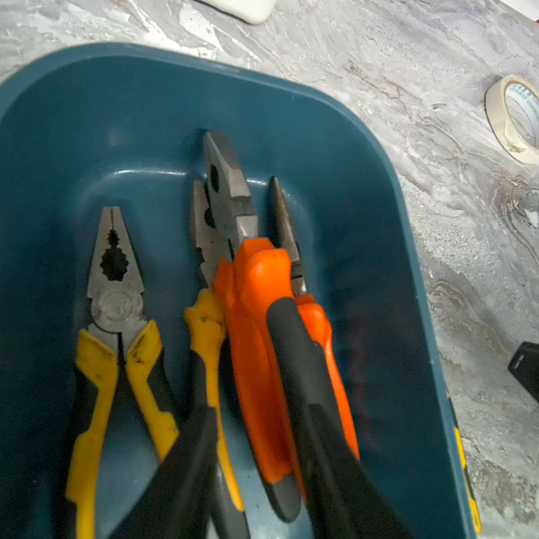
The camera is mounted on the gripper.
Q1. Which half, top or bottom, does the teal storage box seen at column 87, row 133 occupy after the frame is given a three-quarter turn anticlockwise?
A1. top

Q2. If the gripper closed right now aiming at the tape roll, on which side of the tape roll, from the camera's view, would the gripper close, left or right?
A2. left

